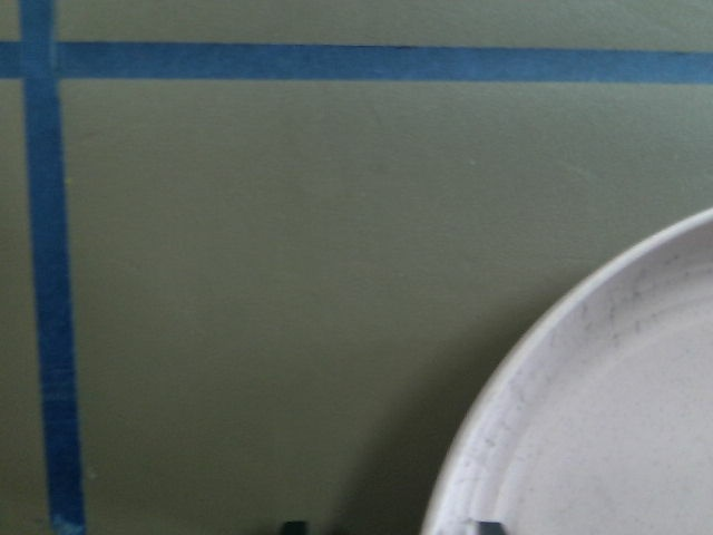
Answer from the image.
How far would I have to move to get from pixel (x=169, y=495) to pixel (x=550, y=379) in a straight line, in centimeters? Somewhere around 11.7 cm.
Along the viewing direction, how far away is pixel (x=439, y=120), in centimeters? Close to 15.5 cm.
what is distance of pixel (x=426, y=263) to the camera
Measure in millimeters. It's about 158 mm away.
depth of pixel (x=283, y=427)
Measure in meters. Approximately 0.157 m.
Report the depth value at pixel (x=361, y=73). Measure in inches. 5.9 in from the camera.
